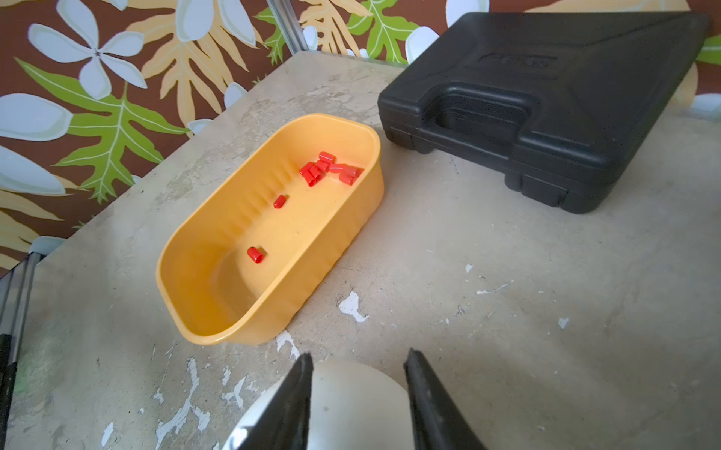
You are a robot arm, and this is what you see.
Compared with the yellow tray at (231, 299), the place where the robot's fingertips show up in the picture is lower.
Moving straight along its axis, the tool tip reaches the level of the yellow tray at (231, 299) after 157 mm.
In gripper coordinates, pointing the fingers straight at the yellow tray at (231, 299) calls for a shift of 147 mm left and 111 mm down.
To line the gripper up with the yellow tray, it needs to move 147 mm left.
